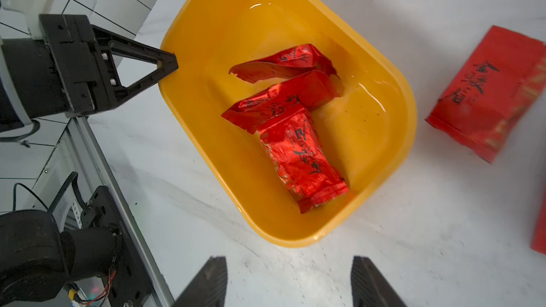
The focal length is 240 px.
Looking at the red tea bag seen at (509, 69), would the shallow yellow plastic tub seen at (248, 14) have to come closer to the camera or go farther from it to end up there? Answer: closer
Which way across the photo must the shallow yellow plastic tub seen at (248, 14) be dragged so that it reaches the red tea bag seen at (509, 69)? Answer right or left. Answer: right
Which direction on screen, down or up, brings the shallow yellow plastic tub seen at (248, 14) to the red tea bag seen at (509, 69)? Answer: down
